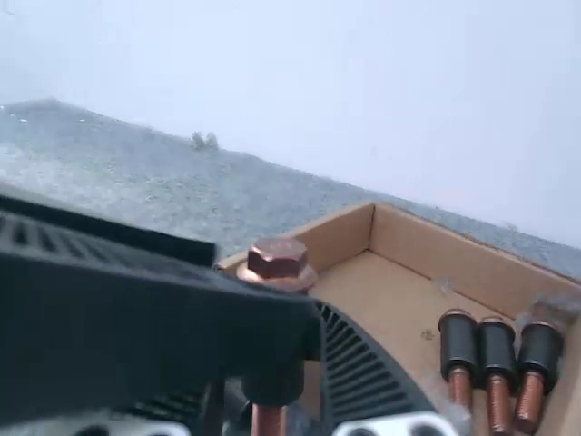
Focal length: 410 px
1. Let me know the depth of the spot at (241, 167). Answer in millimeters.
About 464 mm.
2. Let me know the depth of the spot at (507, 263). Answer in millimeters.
About 251 mm.
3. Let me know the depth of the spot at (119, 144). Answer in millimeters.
About 477 mm.
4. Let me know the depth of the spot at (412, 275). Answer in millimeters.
About 294 mm.
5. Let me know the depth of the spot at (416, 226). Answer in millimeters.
About 285 mm.
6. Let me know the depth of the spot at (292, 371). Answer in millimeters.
About 118 mm.
